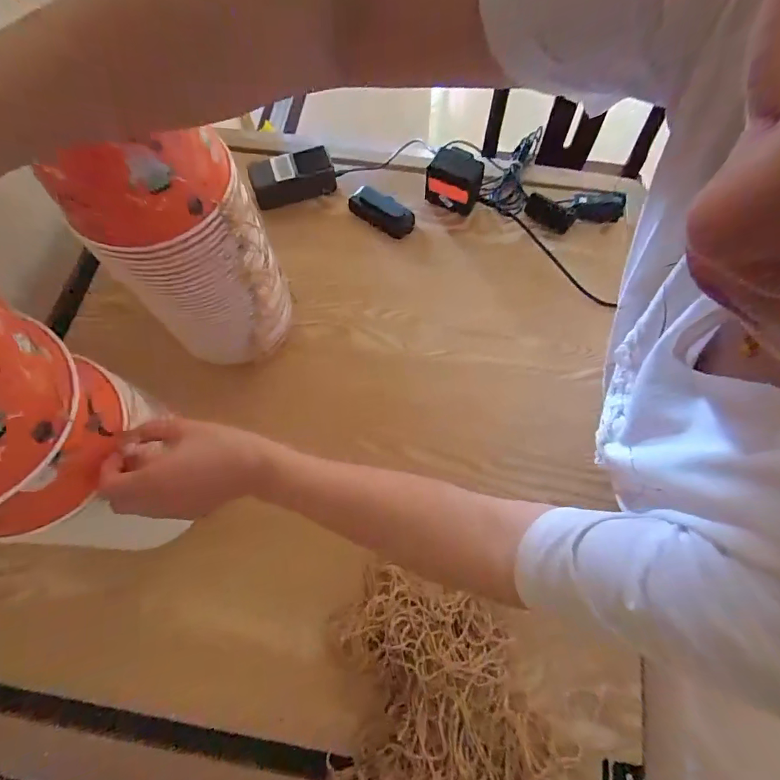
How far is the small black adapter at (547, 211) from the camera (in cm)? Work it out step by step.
Endpoints: (526, 200), (574, 222)
Physical size ≈ 8.5 cm
Size in the image = sqrt((574 - 526)^2 + (222 - 200)^2) = 53 px
Focal length ≈ 450 px
Distance = focal length * physical size / size in the image = 450 * 8.5 / 53 = 72.2 cm
